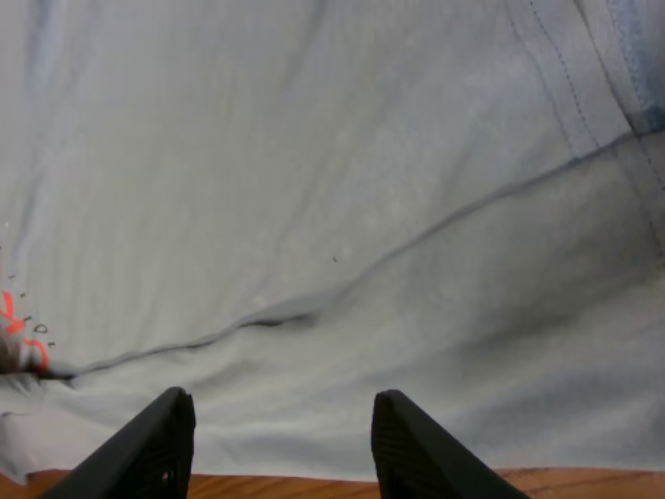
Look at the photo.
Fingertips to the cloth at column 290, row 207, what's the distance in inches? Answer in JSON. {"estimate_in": 5.2}
